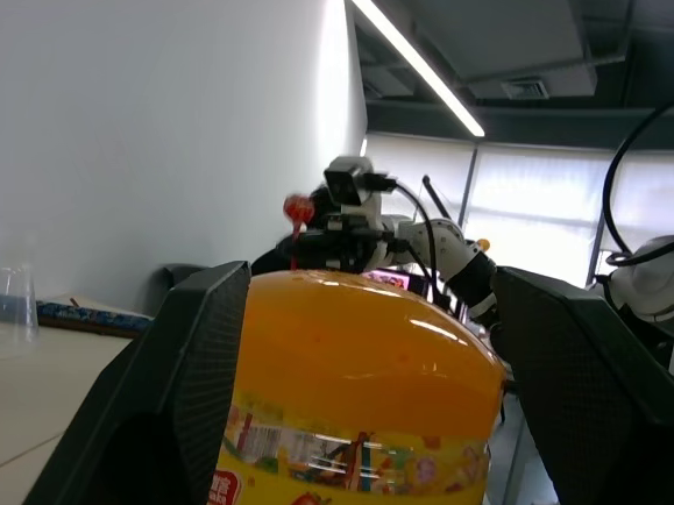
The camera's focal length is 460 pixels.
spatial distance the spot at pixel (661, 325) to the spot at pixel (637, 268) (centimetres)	5.1
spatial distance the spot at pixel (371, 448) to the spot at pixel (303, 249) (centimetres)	33.7
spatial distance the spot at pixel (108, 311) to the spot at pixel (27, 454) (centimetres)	42.6
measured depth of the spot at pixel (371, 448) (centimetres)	11.9
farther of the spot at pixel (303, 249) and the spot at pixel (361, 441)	spot at pixel (303, 249)
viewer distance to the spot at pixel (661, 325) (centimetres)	36.7
